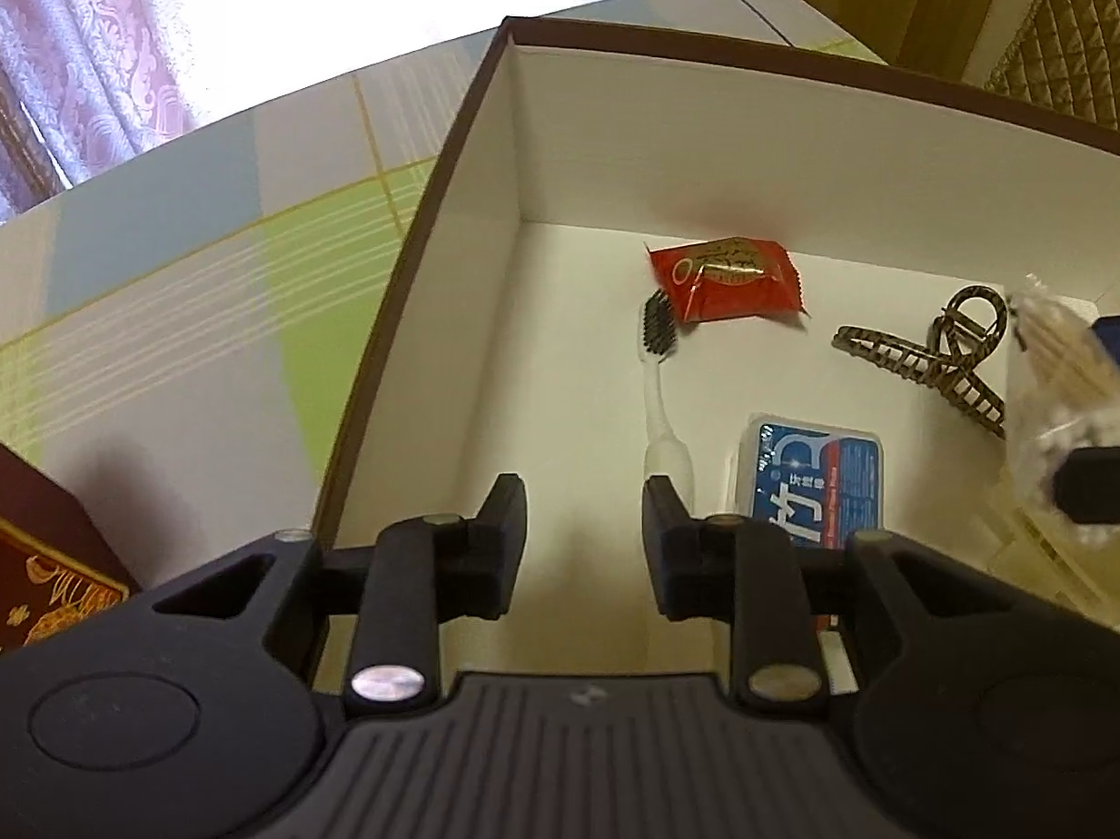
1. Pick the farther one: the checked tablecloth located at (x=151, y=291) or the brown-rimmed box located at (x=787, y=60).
The checked tablecloth
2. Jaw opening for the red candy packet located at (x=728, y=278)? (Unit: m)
Roughly 0.036 meters
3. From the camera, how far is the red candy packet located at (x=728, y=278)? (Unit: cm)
Roughly 28.5 centimeters
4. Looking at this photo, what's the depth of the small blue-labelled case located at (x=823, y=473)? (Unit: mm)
Roughly 231 millimeters
